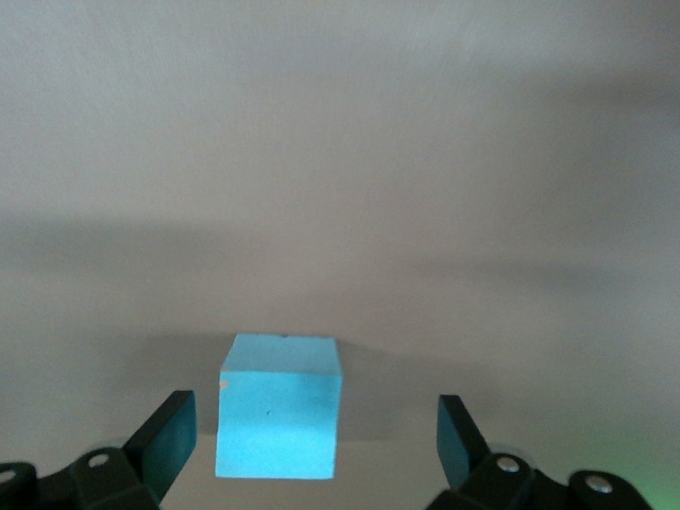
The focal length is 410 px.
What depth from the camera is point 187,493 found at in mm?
282

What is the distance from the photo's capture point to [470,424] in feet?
0.41

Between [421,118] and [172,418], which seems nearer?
[172,418]

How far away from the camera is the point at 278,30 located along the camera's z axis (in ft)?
0.70

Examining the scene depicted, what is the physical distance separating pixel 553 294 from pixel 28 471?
26.8 centimetres

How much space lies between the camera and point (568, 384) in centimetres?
28.1

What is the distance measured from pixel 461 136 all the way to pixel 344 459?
223 millimetres

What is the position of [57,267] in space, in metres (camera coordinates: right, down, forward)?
(-0.166, 0.004, 0.238)

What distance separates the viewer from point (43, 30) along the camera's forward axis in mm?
207

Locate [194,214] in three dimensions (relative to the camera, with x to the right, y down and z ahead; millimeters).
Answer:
(-85, -26, 235)

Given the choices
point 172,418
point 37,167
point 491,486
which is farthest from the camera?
point 37,167

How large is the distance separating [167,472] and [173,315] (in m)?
0.14

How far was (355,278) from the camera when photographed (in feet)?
0.82

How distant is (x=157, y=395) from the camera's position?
0.26 metres

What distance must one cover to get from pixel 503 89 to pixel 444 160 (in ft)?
0.16

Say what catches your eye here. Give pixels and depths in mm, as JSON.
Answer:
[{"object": "cyan block", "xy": [281, 409], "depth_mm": 205}]

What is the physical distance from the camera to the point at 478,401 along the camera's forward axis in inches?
10.97

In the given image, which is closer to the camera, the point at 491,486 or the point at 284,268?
the point at 491,486
